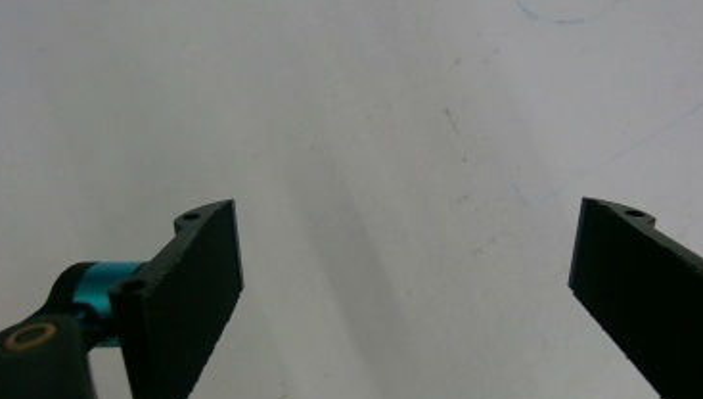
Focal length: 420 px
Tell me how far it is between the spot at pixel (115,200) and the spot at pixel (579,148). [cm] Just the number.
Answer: 23
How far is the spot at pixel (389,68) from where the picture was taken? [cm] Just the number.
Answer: 21
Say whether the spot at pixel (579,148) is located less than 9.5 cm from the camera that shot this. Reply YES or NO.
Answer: NO
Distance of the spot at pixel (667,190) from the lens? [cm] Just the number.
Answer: 22
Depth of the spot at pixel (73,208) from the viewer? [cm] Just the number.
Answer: 20
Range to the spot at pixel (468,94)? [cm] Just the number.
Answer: 21
